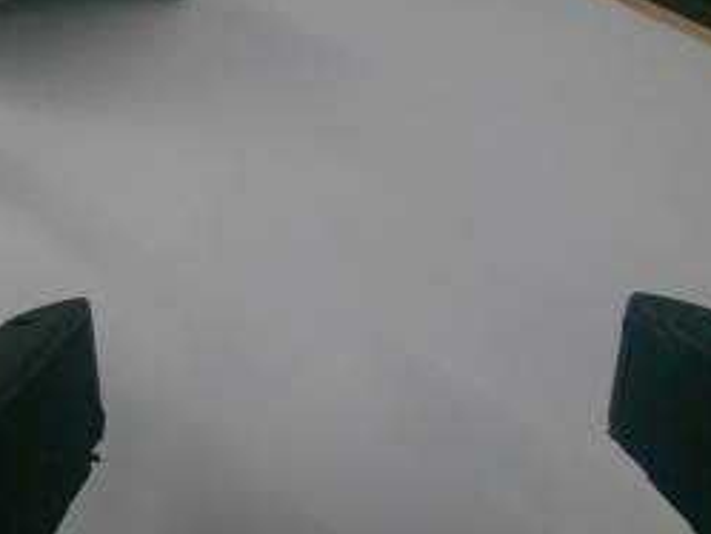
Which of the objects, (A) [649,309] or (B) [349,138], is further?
(B) [349,138]

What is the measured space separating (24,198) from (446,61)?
18.9 cm

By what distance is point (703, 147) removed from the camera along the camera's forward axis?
0.979ft

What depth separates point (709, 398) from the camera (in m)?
0.08

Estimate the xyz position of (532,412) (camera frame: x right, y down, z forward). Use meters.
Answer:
(0.045, 0.037, 0.161)

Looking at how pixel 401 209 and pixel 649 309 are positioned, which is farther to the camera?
pixel 401 209

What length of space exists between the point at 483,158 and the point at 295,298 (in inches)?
4.22

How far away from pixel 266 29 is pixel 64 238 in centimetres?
13.6

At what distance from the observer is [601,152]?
26.4cm

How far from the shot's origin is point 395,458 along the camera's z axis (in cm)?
13.9

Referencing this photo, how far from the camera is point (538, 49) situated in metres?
0.31

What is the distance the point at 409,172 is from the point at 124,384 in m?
0.12

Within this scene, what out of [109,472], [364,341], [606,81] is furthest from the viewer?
[606,81]

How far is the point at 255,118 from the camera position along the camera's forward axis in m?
0.21

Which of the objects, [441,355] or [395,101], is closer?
[441,355]

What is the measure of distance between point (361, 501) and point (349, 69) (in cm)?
17.2

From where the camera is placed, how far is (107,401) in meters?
0.13

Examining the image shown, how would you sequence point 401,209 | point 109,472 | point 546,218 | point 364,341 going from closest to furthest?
point 109,472 < point 364,341 < point 401,209 < point 546,218

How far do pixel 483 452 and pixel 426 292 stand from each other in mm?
48

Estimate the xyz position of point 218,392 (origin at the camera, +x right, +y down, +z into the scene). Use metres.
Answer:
(-0.031, 0.028, 0.136)

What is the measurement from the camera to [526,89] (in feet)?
0.93

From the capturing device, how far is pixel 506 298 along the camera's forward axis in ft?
0.61

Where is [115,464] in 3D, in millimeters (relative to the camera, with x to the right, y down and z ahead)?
(-48, 39, 118)
